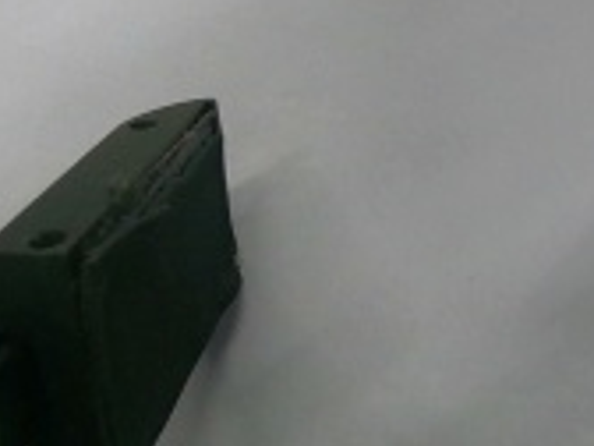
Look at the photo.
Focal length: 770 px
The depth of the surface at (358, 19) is 11.9 centimeters.
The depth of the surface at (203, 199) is 8.9 centimeters.
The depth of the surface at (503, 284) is 10.1 centimeters.
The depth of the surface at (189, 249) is 8.6 centimeters.
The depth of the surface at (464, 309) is 10.1 centimeters.
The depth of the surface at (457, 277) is 10.2 centimeters.
